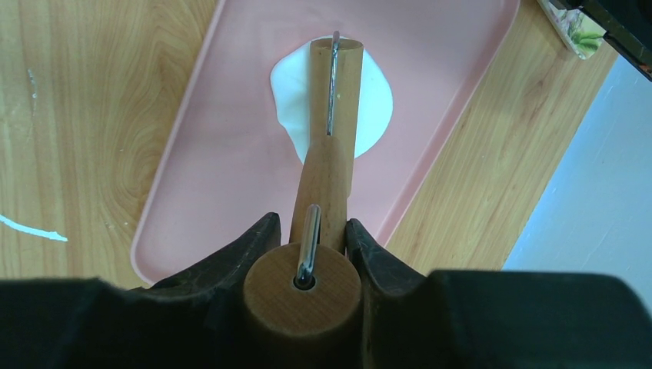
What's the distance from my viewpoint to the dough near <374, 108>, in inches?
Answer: 9.8in
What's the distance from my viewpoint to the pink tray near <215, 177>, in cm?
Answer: 21.4cm
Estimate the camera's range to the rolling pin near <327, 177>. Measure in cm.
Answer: 14.0cm
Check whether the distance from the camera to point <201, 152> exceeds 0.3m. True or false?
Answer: false
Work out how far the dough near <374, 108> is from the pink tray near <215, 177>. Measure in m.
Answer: 0.125m
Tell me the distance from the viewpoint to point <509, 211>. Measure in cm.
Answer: 46.9cm
